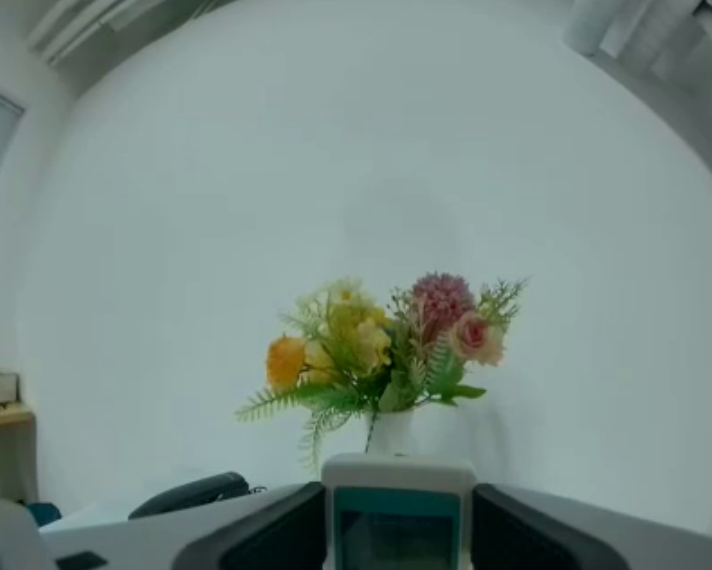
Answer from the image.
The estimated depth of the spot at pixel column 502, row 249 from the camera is 478 mm.
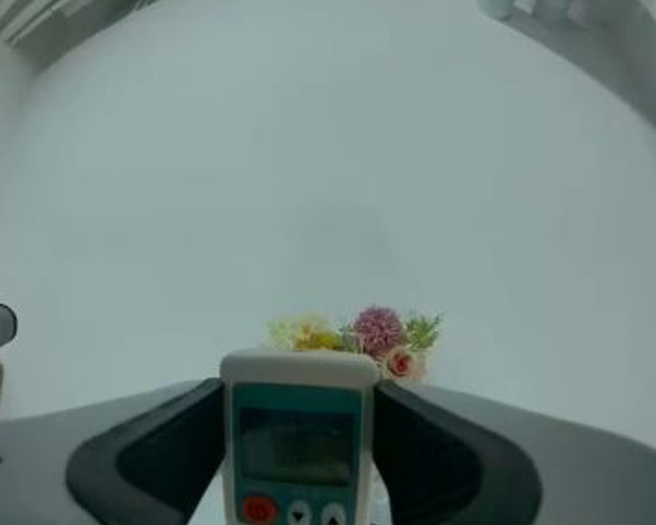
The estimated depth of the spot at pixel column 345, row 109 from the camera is 662 mm.
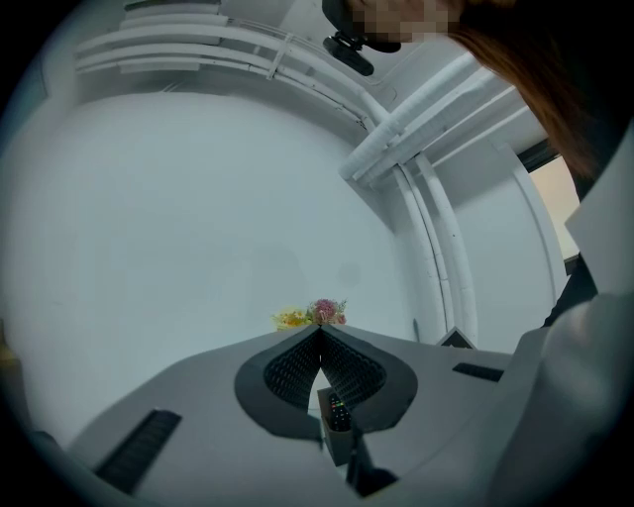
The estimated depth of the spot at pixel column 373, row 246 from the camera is 1033 mm.
